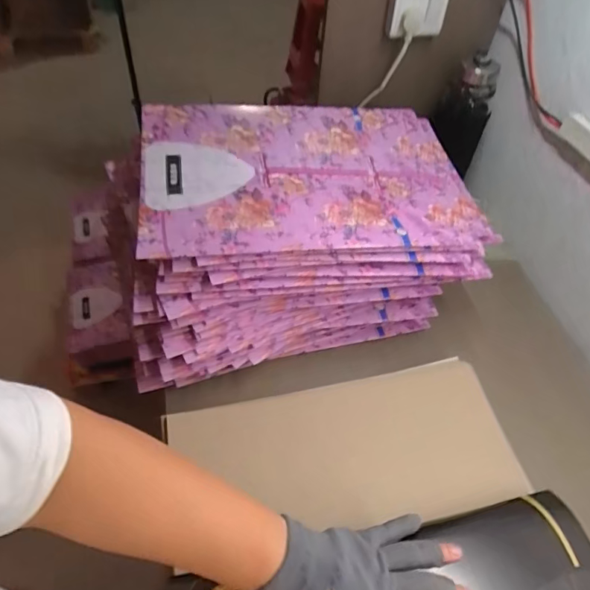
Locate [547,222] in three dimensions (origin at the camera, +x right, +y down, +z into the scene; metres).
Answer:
(0.414, -0.119, 0.756)

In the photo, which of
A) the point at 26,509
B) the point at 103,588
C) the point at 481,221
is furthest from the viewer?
the point at 103,588

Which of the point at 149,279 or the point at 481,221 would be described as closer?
the point at 149,279

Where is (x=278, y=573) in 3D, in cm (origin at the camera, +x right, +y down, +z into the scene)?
(-1.2, 20.7, 34.1)

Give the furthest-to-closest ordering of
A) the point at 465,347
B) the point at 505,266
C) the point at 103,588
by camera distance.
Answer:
the point at 103,588
the point at 465,347
the point at 505,266

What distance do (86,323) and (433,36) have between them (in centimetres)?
114.5

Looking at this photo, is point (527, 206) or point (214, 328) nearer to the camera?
point (214, 328)

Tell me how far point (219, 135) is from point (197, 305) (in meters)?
0.27

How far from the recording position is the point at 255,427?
0.57 m

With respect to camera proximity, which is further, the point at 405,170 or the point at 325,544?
the point at 405,170

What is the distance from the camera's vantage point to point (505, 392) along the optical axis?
0.81m

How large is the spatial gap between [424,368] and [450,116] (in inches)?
19.31

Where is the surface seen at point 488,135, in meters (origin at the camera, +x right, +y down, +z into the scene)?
(0.348, -0.287, 0.828)

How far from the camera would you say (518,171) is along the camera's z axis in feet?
2.69

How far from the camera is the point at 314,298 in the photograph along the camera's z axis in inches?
22.96

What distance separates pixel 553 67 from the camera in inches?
27.35

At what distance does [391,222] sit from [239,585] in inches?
16.81

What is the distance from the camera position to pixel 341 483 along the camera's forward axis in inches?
22.63

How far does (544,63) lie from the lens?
706mm

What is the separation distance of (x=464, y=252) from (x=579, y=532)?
32.3 centimetres

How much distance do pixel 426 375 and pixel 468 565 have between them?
22.2cm

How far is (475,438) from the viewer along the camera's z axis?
57.8 centimetres

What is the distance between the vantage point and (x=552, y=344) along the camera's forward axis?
2.438 feet
